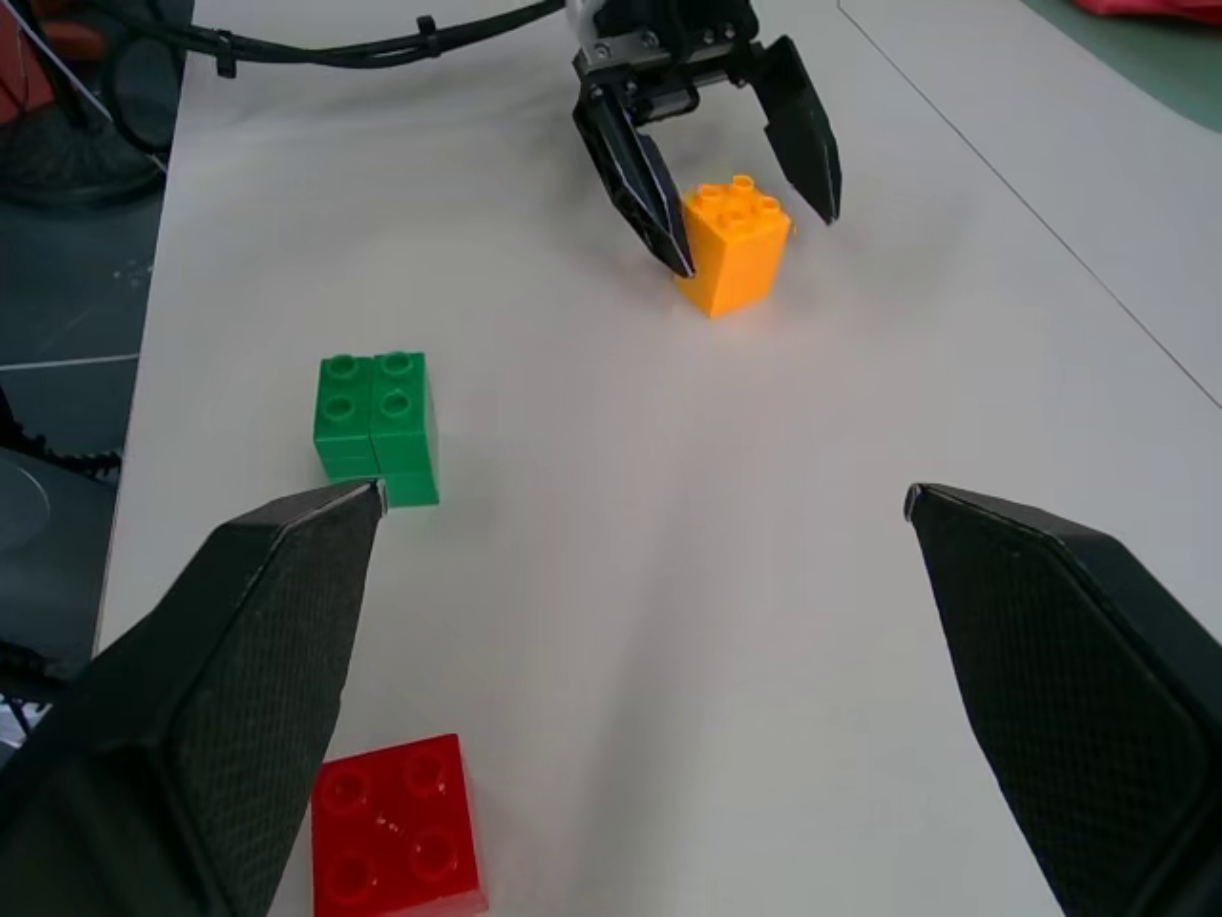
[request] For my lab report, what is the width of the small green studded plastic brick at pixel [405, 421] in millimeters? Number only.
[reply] 17
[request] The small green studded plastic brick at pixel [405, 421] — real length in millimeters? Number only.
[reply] 46
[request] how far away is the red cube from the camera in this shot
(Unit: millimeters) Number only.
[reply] 149
